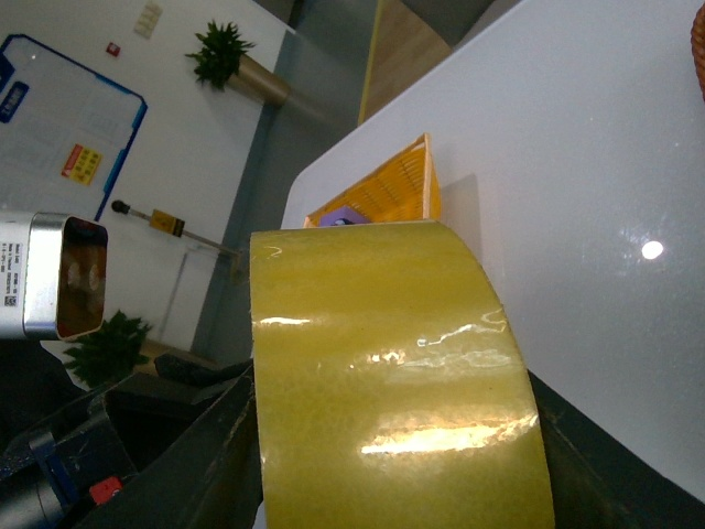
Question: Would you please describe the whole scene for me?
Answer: A shiny yellow object, which looks like a roll of tape, fills the foreground between dark gripper parts, above a smooth, pale tabletop. An orange basket with something purple inside sits on the table behind it. The tilted background shows a room with potted plants, a grey floor and a blue-edged board on a white wall.

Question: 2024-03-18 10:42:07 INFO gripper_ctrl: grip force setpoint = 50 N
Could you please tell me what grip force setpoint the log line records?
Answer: 50 N

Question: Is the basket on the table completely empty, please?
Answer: No, there is something purple inside it.

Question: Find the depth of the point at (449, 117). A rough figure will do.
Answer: 606 mm

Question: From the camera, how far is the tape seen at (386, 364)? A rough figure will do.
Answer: 77 mm

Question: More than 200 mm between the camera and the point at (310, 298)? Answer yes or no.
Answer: No

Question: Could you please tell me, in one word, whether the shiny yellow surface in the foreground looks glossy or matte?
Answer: Glossy

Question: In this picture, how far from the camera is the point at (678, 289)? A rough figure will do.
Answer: 313 mm

